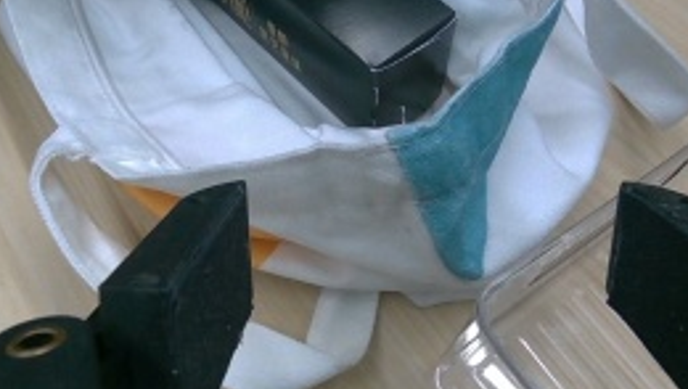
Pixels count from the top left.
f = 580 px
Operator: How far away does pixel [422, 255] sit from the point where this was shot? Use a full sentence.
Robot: Looking through the camera, pixel [422, 255] is about 16.5 cm away.
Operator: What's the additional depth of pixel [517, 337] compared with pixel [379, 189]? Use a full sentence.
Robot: The front-to-back separation from pixel [379, 189] back to pixel [517, 337] is 7.6 cm.
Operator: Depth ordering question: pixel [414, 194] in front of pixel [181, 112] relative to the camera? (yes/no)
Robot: Yes
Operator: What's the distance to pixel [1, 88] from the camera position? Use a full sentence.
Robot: Pixel [1, 88] lies at roughly 27.0 cm from the camera.
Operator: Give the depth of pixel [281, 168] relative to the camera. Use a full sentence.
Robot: The z-distance from the camera to pixel [281, 168] is 15.3 cm.
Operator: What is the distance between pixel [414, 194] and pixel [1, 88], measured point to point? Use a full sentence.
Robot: The direct distance between pixel [414, 194] and pixel [1, 88] works out to 21.9 cm.
